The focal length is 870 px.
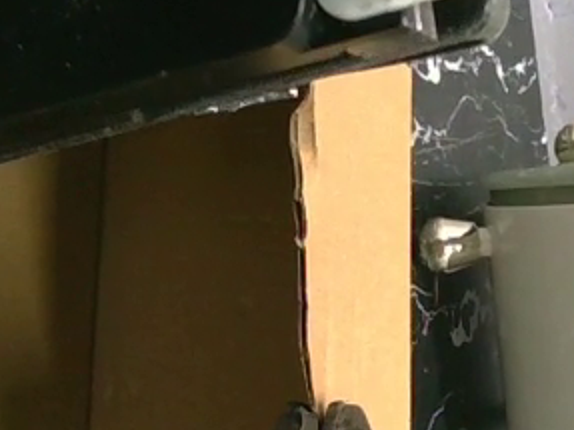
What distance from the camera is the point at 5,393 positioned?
186mm

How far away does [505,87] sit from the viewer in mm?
520

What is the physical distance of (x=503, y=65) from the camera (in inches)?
20.43

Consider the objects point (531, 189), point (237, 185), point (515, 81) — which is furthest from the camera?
point (515, 81)

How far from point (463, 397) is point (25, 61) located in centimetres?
35.6

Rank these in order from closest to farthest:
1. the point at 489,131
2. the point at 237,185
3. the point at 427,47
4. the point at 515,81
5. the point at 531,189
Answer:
the point at 427,47 → the point at 237,185 → the point at 531,189 → the point at 489,131 → the point at 515,81

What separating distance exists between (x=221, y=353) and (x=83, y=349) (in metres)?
0.041

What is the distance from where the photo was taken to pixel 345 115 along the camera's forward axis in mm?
149

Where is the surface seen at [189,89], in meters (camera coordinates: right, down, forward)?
(-0.011, -0.014, 0.102)

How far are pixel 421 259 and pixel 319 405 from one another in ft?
0.899

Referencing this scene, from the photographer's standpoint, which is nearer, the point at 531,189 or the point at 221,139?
the point at 221,139

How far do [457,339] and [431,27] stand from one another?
34.1 cm

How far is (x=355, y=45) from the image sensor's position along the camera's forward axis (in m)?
0.094

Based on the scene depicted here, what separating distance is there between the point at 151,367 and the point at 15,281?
0.034 meters

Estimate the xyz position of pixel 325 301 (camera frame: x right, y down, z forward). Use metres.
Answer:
(0.006, 0.014, 0.136)

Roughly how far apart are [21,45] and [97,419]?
0.112m

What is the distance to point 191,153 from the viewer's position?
7.17 inches

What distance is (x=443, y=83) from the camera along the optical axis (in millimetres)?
441

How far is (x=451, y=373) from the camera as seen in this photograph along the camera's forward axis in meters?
0.413

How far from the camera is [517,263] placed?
35.9cm

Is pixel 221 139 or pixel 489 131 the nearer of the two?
pixel 221 139

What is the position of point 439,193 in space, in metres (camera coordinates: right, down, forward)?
(0.075, -0.010, 0.422)
